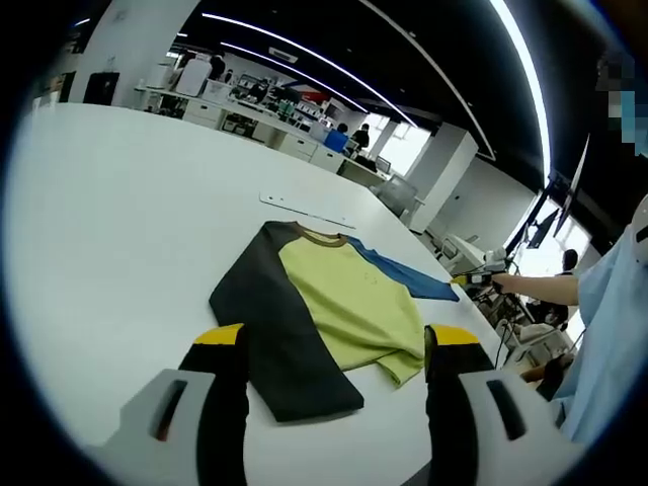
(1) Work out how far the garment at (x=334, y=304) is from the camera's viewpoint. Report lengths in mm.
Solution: 299 mm.
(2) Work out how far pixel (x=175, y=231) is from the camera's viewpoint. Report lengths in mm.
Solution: 256 mm.
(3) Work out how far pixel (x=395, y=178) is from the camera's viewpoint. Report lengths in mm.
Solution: 3016 mm.
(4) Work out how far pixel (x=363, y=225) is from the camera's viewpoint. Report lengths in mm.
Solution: 699 mm.
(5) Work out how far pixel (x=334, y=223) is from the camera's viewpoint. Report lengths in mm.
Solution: 595 mm.
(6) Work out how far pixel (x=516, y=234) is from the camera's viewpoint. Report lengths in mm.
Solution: 738 mm.
